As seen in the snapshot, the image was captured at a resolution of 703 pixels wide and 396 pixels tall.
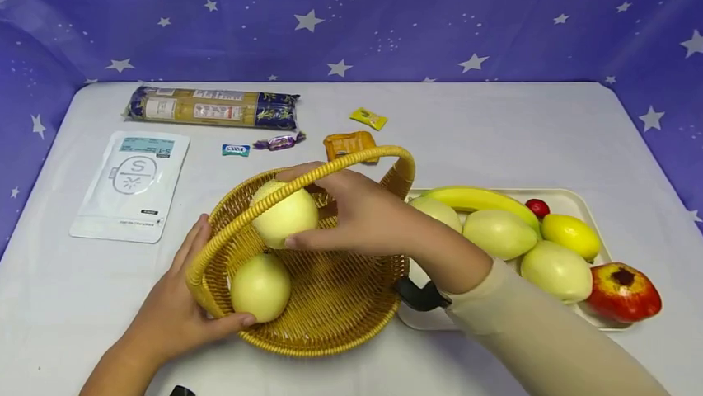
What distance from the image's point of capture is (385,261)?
552 millimetres

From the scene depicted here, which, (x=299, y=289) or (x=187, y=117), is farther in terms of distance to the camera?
(x=187, y=117)

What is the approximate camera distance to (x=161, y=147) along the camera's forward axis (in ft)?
1.929

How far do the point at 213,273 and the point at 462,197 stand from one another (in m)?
0.360

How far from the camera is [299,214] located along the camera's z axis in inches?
15.35

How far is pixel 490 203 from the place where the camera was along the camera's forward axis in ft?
1.888

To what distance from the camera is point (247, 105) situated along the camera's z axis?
629mm

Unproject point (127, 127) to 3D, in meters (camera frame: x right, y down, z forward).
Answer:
(-0.373, -0.129, 0.595)

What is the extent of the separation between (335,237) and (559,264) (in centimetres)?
31.6

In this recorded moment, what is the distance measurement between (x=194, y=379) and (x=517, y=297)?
37.1cm

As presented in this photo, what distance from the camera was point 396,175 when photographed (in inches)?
16.67

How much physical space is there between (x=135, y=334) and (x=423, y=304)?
0.985ft

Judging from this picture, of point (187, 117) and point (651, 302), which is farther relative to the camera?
point (187, 117)

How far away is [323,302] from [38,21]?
605mm

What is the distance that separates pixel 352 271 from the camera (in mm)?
540

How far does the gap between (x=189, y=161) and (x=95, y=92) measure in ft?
0.826

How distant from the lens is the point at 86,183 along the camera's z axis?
0.548 metres

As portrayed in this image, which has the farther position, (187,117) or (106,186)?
(187,117)

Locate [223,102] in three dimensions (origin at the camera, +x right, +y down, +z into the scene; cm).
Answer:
(-21.7, -17.9, 62.2)

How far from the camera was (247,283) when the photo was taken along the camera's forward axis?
44.6 centimetres

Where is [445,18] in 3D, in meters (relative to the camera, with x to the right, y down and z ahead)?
(0.150, -0.320, 0.617)
